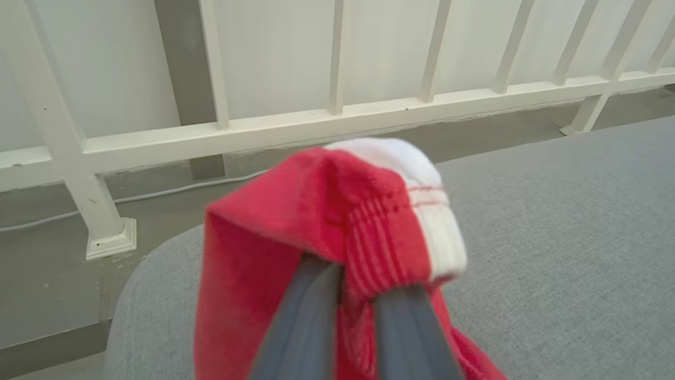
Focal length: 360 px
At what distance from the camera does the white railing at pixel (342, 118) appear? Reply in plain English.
Close to 63.1 cm.
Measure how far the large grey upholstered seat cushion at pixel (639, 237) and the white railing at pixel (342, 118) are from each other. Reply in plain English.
Best guess: 46.4 cm.
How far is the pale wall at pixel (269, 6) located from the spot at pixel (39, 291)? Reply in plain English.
Close to 60.7 cm.
